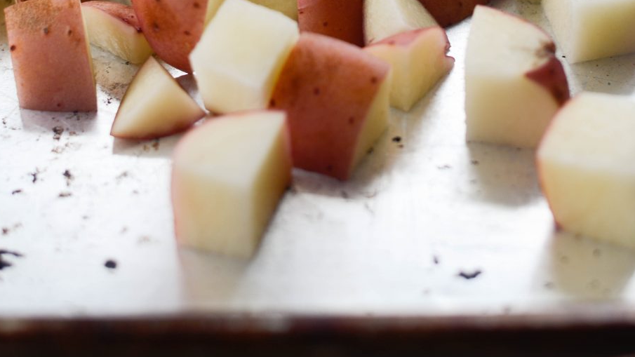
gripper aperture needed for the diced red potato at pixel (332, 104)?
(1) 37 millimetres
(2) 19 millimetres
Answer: 2
